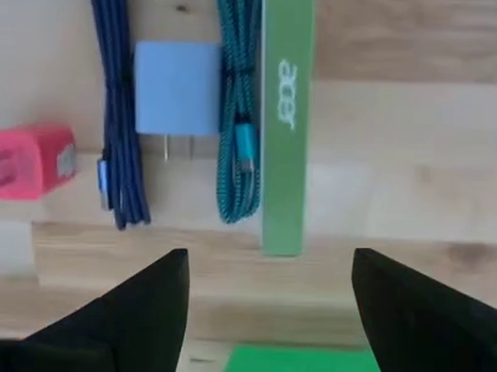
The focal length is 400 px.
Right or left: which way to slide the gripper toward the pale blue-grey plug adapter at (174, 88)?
left
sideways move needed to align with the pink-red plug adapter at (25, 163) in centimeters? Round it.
11 cm left
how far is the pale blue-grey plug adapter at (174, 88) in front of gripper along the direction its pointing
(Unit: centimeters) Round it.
10 cm
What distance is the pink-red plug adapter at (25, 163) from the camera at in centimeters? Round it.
20 cm
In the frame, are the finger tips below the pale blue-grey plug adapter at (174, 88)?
yes
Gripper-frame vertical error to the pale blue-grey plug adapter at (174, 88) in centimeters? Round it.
4 cm up
